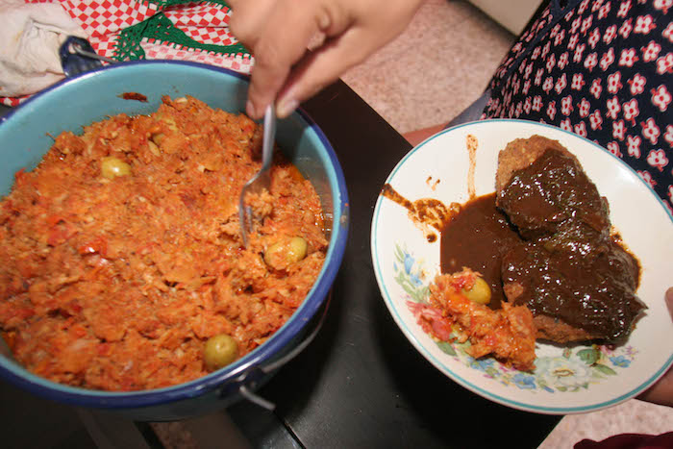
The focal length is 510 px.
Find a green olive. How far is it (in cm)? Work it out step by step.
Location: (286, 252)
Edges: (264, 261), (308, 244)
Apparent size = √((308 − 264)² + (261 − 244)²) = 47 px
Physical size ≈ 3.0 cm
Distance = focal length × physical size / apparent size = 510 × 3.0 / 47 = 32.6 cm
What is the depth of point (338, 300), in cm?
37.2
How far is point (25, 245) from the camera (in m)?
0.32
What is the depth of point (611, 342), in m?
0.35
